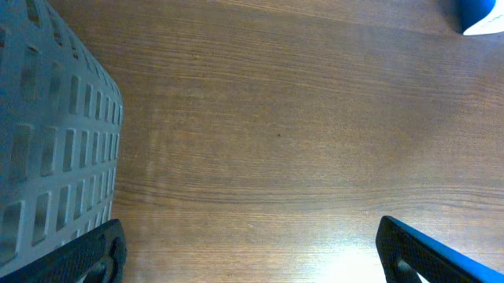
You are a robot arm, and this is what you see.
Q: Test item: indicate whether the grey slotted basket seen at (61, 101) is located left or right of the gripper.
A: From what I can see, left.
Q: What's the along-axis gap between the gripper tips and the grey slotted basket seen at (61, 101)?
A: Approx. 7.3 cm.
